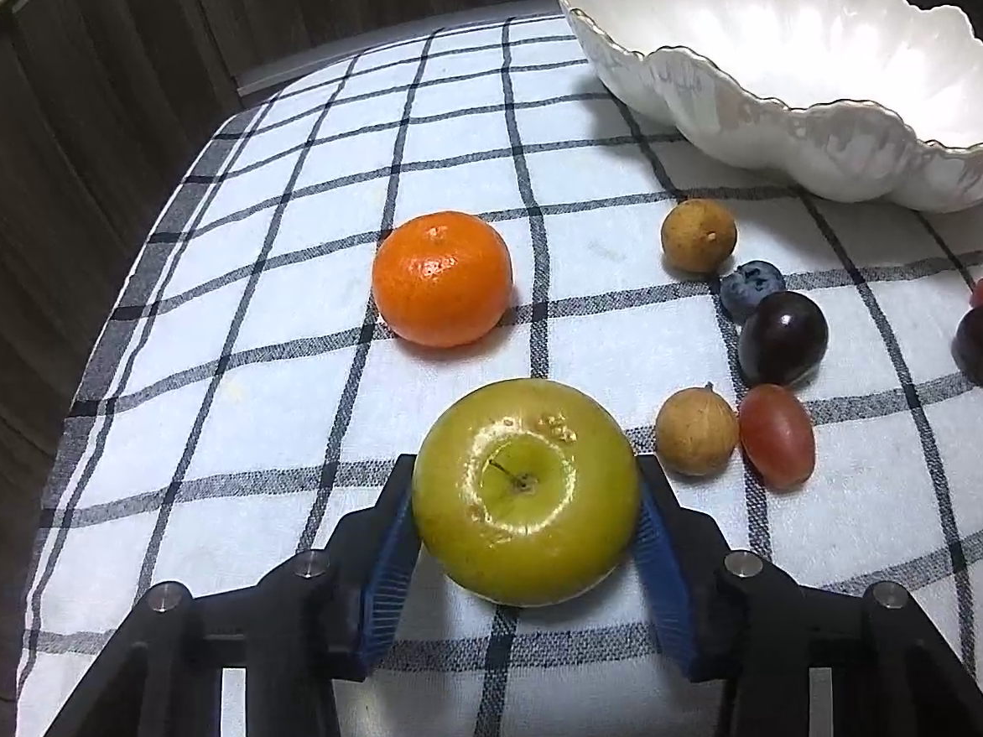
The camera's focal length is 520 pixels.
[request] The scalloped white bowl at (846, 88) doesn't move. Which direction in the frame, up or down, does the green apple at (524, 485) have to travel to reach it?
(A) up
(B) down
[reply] (A)
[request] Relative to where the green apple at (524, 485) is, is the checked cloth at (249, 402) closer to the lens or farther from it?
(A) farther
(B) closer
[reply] (A)
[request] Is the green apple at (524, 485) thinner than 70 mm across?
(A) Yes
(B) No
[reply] (A)
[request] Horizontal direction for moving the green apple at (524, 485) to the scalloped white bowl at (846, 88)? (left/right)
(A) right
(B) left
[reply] (A)
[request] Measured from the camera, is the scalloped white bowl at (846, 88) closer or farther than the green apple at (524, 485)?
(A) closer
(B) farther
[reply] (B)
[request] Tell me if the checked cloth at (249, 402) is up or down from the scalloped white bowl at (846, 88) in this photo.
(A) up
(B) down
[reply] (B)
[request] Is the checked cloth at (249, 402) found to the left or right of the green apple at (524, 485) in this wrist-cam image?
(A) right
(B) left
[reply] (B)
